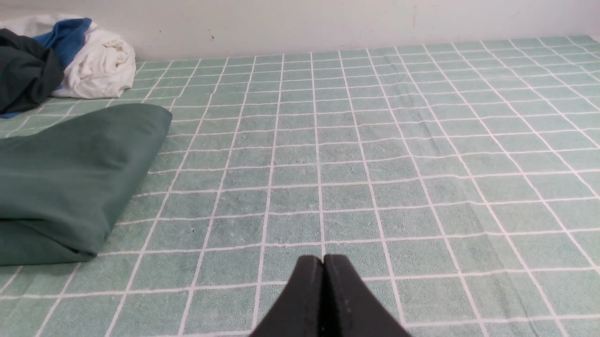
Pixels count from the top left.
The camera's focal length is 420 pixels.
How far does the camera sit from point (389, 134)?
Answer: Approx. 47.8 cm
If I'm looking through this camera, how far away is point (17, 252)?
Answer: Approx. 32.5 cm
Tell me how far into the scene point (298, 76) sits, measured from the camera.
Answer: Approx. 64.7 cm
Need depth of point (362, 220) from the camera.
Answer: Approx. 35.9 cm
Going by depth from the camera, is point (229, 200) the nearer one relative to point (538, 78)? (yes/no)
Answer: Yes
